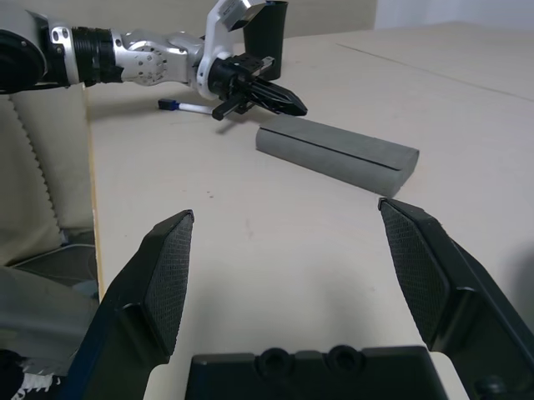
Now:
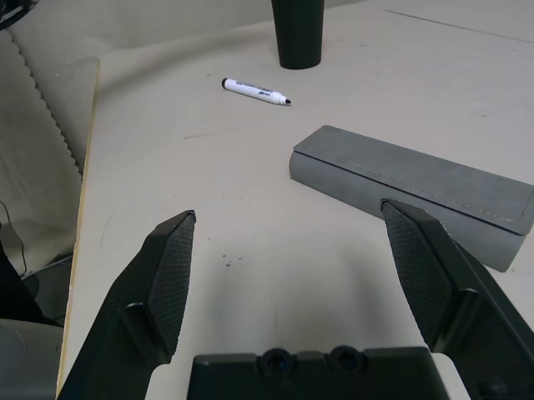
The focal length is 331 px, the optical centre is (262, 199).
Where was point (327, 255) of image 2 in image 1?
[283, 193]
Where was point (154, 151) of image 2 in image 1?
[150, 129]
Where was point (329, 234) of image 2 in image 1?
[284, 182]
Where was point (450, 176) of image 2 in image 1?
[363, 144]
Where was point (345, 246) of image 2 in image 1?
[295, 189]
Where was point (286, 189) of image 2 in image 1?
[255, 156]
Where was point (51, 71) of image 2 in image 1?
hidden
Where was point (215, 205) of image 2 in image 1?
[203, 164]
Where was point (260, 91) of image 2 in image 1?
hidden
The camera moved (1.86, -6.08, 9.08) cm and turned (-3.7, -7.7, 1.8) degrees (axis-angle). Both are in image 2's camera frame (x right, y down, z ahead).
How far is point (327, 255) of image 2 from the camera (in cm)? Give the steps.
Same point in image 1: (283, 193)
Lens distortion: small
With the camera's turn undone = (283, 193) rotated by (3.7, 7.7, -1.8) degrees = (328, 170)
Parallax in y = 170 - 255 = -85 px
Pixels from centre = 170 - 199 = -29 px
Depth = (focal length * move down - pixels from centre * move ahead) / parallax = (331 * (-6.08) - (-29) * 9.08) / (-85) = (-2012.48 - (-263.32)) / (-85) = -1749.16 / (-85) = 20.6 cm
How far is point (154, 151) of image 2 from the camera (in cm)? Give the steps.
Same point in image 1: (150, 129)
Lens distortion: small
With the camera's turn undone = (150, 129) rotated by (3.7, 7.7, -1.8) degrees = (194, 112)
Parallax in x = 194 - 154 = 40 px
Pixels from centre = 194 - 262 = -68 px
Depth = (focal length * move right - pixels from centre * move ahead) / parallax = (331 * 1.86 - (-68) * 9.08) / 40 = (615.66 - (-617.44)) / 40 = 1233.1 / 40 = 30.8 cm
